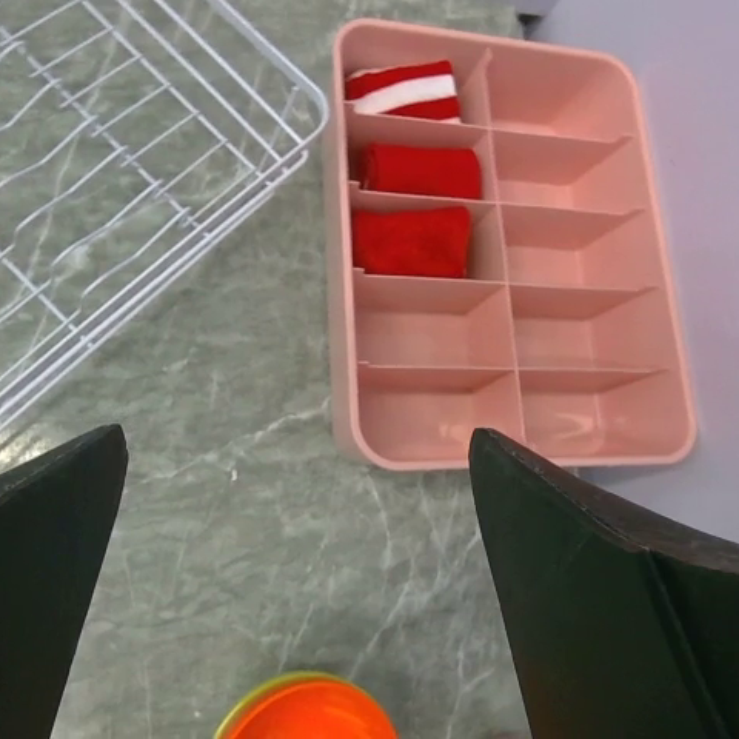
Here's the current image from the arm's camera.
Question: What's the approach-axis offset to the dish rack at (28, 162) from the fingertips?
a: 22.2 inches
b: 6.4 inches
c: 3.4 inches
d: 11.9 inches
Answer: d

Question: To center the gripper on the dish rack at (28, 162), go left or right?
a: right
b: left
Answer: b

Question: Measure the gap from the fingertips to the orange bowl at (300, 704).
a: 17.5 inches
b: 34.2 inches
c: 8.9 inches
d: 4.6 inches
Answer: c

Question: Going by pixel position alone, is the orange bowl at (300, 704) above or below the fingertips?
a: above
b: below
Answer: b

